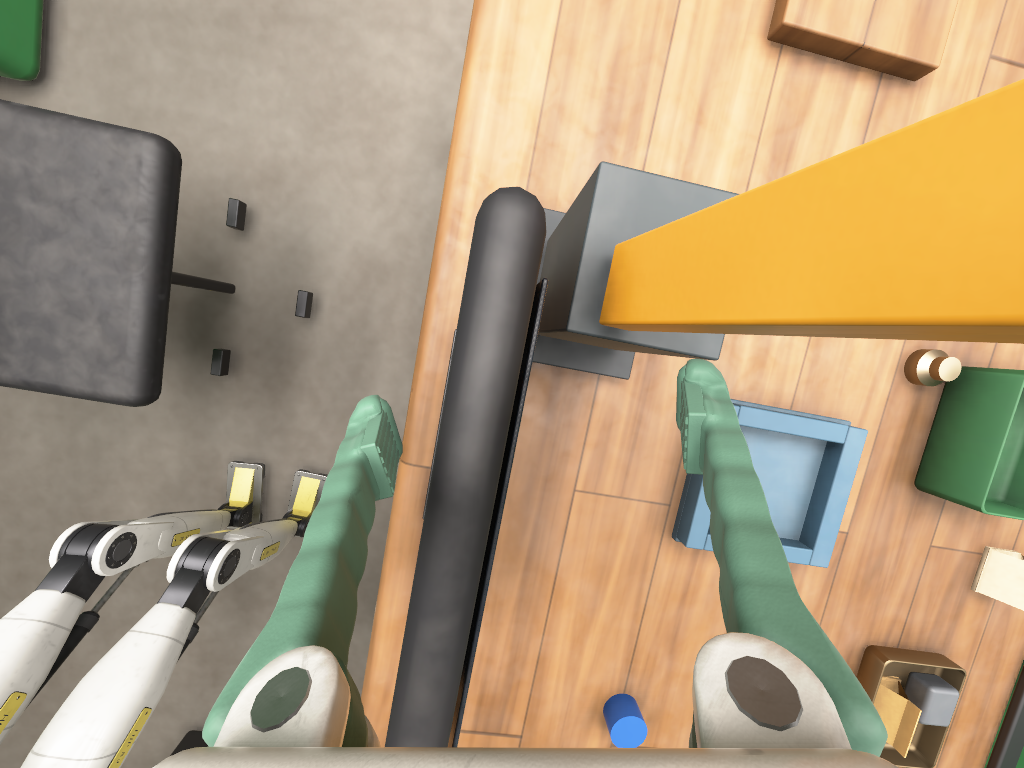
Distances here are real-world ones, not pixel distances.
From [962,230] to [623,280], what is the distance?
0.438 feet

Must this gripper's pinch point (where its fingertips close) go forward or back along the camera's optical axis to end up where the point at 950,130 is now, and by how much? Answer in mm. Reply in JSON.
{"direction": "back", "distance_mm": 97}

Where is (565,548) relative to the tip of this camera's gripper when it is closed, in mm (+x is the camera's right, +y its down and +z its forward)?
(56, 187, 291)

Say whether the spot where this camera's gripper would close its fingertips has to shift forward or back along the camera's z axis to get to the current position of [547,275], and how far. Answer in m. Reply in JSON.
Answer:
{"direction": "forward", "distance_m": 0.183}

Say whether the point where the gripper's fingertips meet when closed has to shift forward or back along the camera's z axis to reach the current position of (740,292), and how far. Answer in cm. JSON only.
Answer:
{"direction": "back", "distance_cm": 5.0}

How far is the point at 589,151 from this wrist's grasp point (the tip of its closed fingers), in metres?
0.359

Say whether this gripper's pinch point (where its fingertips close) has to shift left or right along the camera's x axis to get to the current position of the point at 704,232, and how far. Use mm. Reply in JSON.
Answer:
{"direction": "right", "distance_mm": 65}

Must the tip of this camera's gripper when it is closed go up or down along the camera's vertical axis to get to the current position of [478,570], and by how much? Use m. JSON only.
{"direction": "down", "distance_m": 0.071}

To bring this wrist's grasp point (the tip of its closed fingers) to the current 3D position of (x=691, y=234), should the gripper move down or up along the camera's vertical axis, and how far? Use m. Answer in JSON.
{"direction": "up", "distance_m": 0.071}

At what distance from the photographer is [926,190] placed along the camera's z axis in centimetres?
8.2

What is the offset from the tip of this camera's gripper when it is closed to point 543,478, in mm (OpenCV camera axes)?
(28, 99, 278)

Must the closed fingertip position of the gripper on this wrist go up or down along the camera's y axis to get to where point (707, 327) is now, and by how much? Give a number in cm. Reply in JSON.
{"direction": "up", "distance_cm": 3.3}

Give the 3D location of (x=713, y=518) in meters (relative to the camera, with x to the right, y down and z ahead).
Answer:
(0.053, 0.035, 0.102)

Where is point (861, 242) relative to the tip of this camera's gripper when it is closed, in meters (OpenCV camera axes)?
(0.075, -0.045, -0.083)

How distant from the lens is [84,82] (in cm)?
110.1

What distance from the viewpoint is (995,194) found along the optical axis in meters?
0.072

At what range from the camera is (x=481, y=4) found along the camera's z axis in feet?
1.280

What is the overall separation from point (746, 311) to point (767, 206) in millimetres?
33

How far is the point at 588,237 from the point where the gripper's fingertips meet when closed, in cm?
11.6

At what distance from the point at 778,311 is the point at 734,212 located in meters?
0.045
